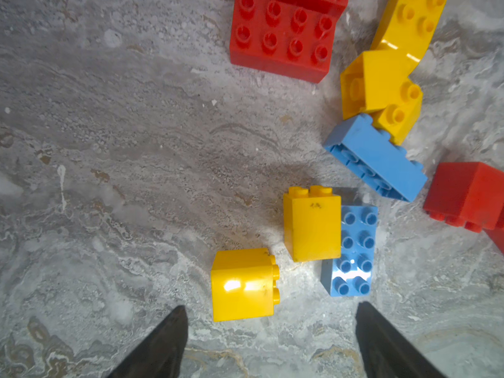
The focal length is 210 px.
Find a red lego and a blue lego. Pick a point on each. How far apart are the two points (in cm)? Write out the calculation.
Red lego: pixel (470, 188), depth ≈ 14.9 cm
Blue lego: pixel (346, 272), depth ≈ 15.1 cm
Gap in the image plane ≈ 10.3 cm
Depth gap = 15.1 - 14.9 = 0.2 cm
Distance = √(gap in the image plane² + depth gap²) = √(10.3² + 0.2²) = 10.3 cm
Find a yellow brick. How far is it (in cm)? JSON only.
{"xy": [312, 208], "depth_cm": 13.4}
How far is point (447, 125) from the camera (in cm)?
17.4
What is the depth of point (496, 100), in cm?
17.7
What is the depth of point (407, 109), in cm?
13.9
